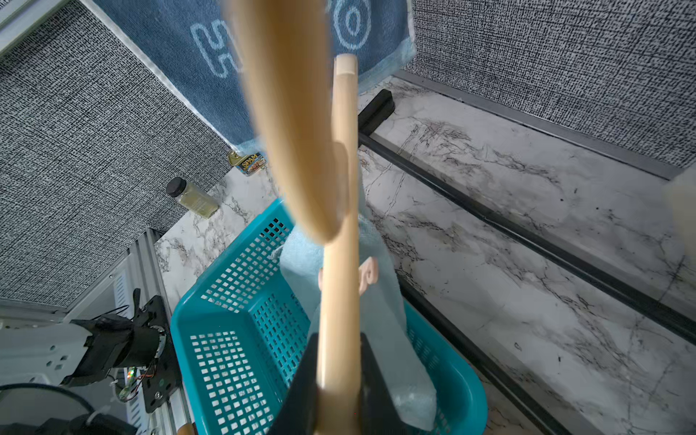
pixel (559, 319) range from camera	29 cm
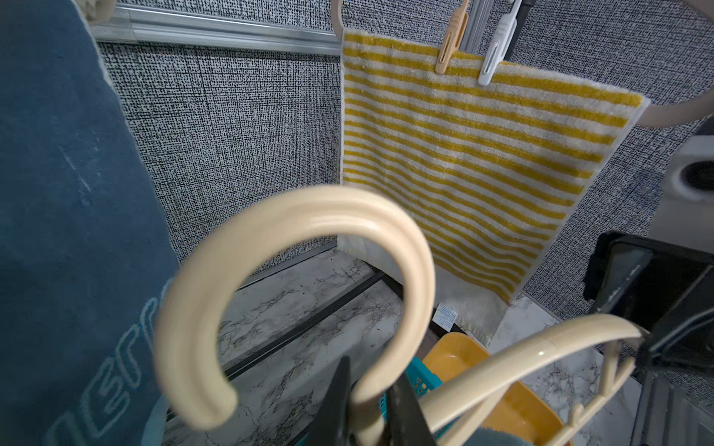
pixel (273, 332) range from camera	51 cm
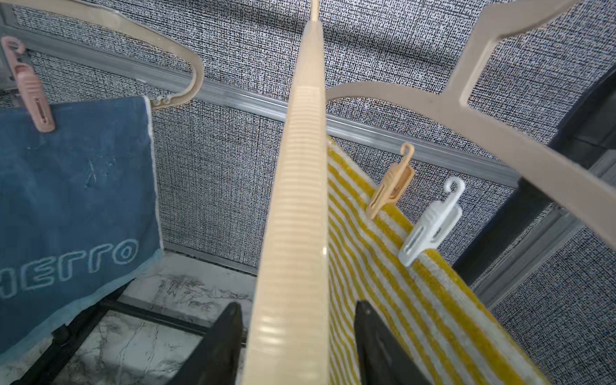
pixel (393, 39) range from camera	39 cm
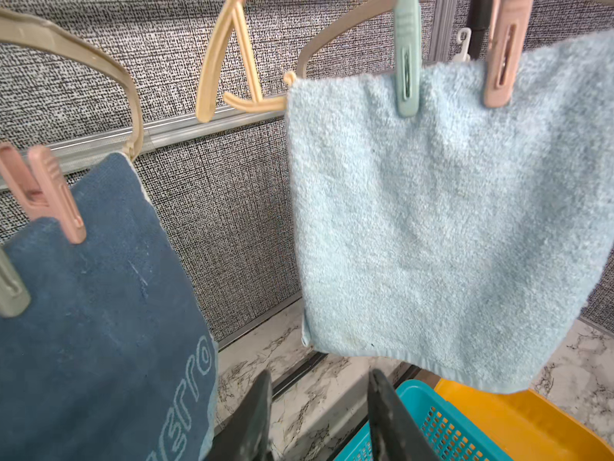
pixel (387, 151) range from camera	18 cm
